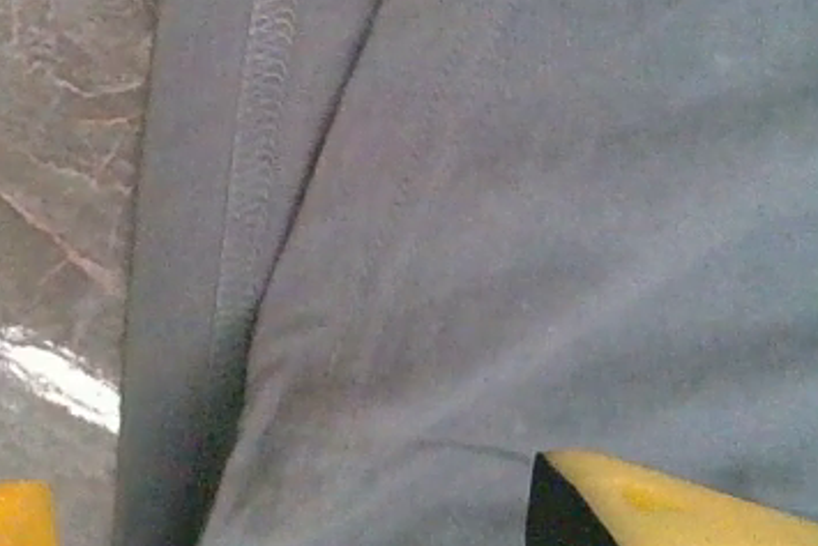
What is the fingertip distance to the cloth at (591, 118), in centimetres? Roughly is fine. About 10 cm
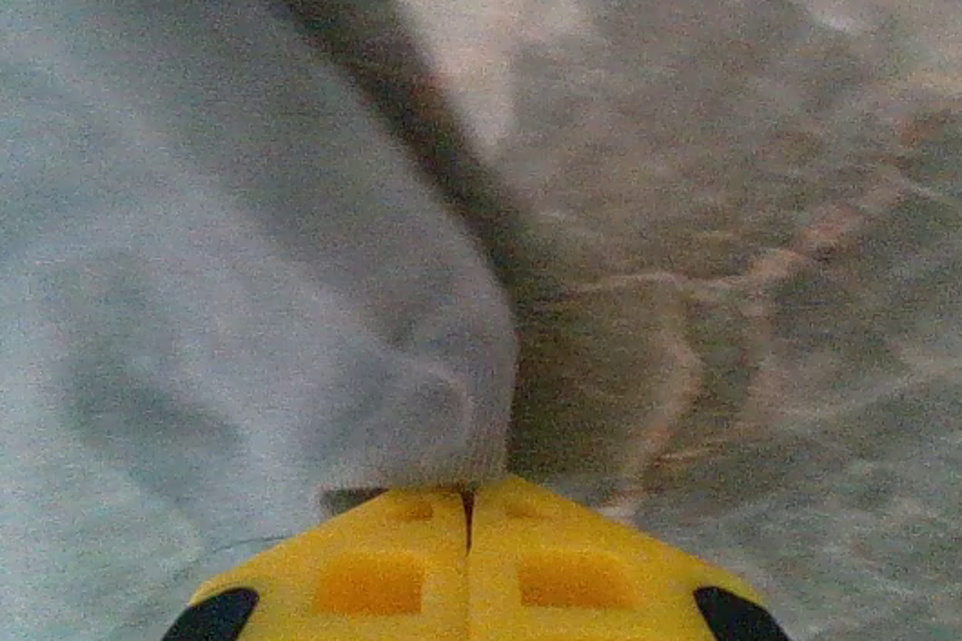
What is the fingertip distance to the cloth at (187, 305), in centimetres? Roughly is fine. About 5 cm
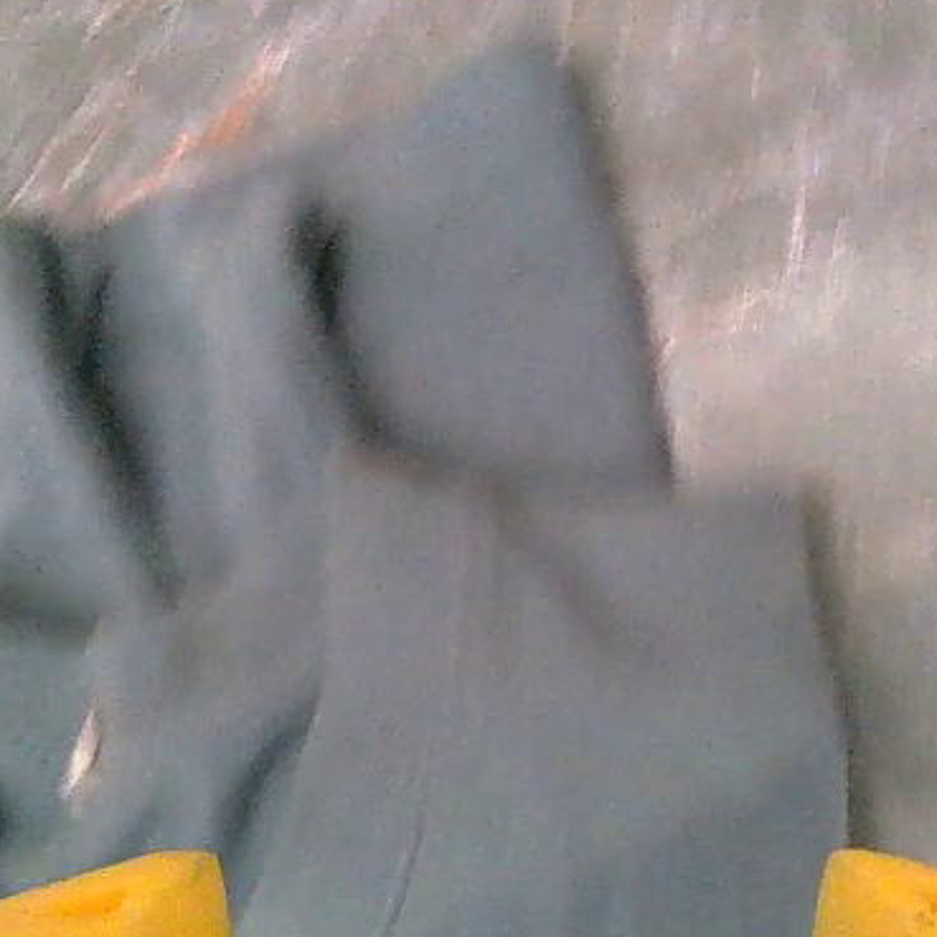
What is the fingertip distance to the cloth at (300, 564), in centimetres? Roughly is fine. About 14 cm
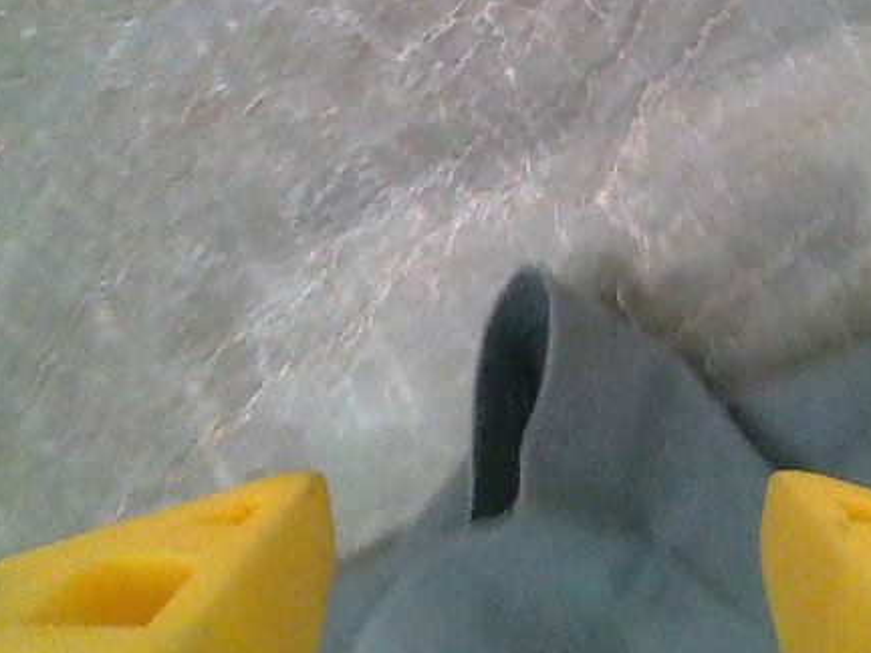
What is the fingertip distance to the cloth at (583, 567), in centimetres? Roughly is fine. About 10 cm
